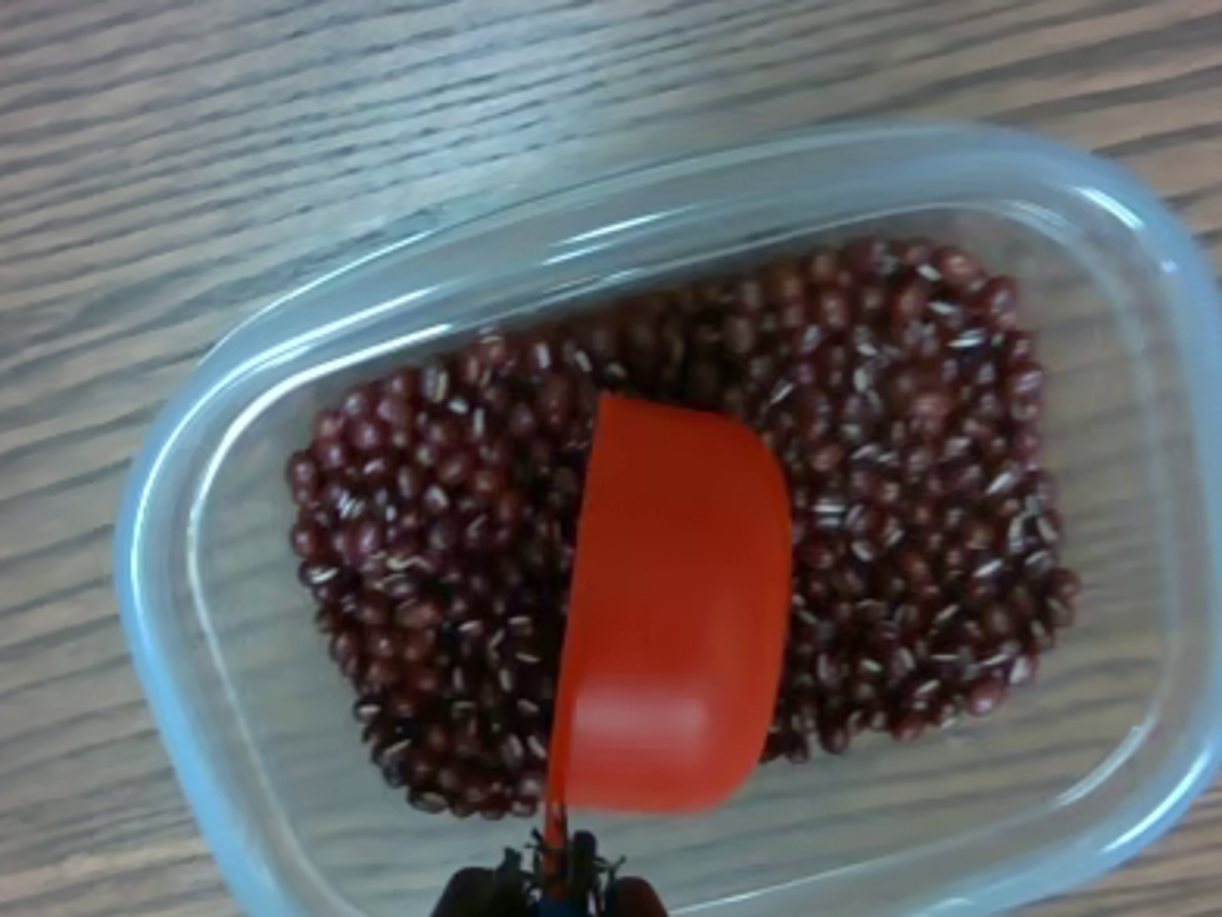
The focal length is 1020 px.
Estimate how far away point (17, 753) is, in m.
0.22
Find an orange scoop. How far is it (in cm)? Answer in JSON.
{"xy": [687, 519], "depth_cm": 14.3}
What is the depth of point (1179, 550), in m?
0.22
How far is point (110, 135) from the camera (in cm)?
19.0
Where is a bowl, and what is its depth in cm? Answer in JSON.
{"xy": [880, 843], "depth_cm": 23.6}
